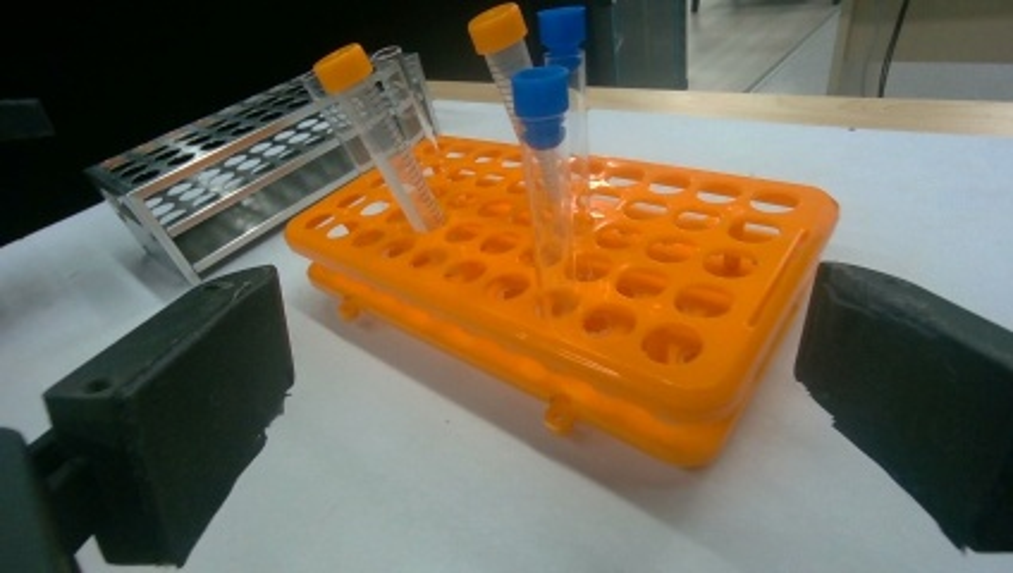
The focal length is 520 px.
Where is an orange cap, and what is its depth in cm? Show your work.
Location: (342, 68)
Edge pixels: (321, 81), (367, 54)
Apparent size = sqrt((367 - 321)**2 + (81 - 54)**2) = 53 px
Actual size ~ 2.0 cm
Depth = focal length * actual size / apparent size = 520 * 2.0 / 53 = 19.6 cm
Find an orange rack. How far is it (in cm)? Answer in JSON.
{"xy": [639, 344], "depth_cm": 16.2}
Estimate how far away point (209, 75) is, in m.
0.684
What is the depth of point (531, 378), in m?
0.197
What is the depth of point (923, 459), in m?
0.064
